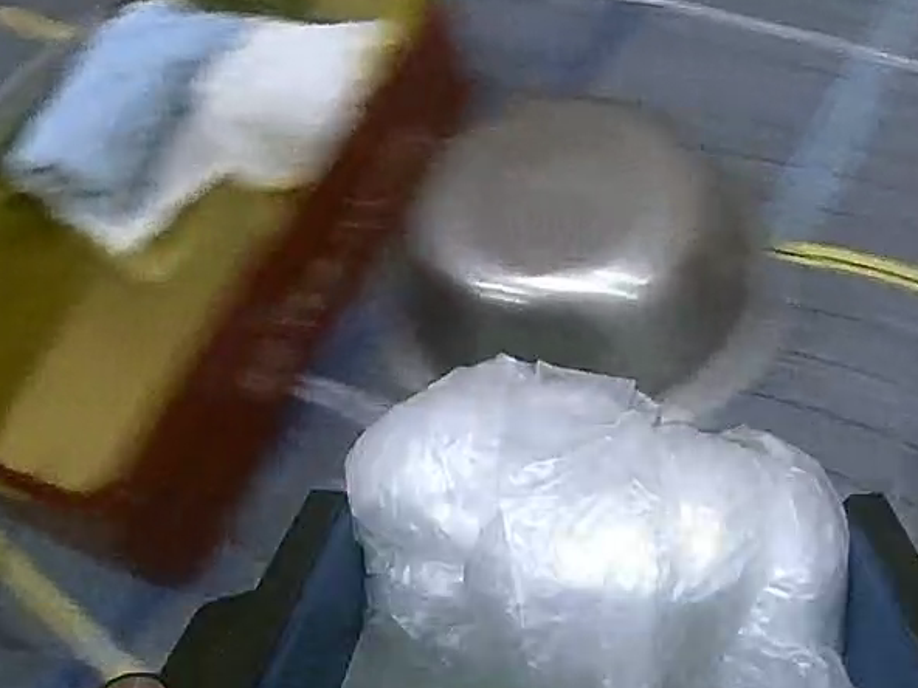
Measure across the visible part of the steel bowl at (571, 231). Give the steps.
True size ≈ 10.7 cm
Edge pixels: (410, 228), (764, 271)
Size in the image = √((764 − 410)² + (271 − 228)²) = 357 px
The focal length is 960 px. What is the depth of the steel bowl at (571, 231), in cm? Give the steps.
Depth = focal length × true size / size in the image = 960 × 10.7 / 357 = 28.8 cm
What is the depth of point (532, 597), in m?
0.10
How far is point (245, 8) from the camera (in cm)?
39.3
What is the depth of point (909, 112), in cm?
33.9
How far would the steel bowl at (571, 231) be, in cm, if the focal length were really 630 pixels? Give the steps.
Depth = focal length × true size / size in the image = 630 × 10.7 / 357 = 18.9 cm
